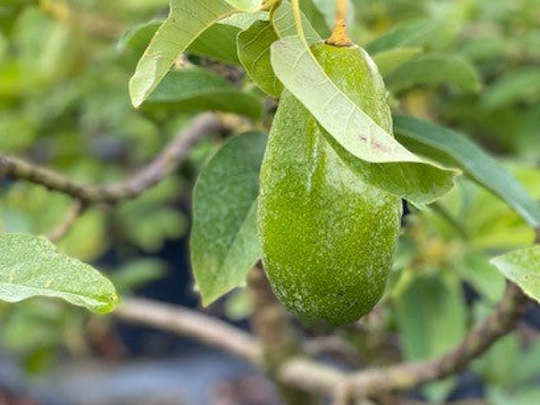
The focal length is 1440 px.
Determine whether the point at (236, 254) or the point at (344, 250) is closer to the camera.
Answer:
point at (344, 250)
What's the spatial distance between the green avocado fruit at (327, 205) and the green leaf at (356, 126) in centimeters? Just the number.
Answer:
5
the green avocado fruit at (327, 205) further than 100 cm from cam
Write 1 for yes and 0 for no.
Answer:
0
Depth reading at the green leaf at (356, 126) in centimeters? Just the number.
Answer:
64
How far do you reckon the point at (236, 254) is from the point at (220, 197) in centimeters? Just the number.
Answer:
4
For this image, determine the depth of the point at (289, 258). [centimeters] Just the number.
Answer:
69
What's the camera's distance to the point at (220, 197) in centimeters? Just the number.
Answer:
87
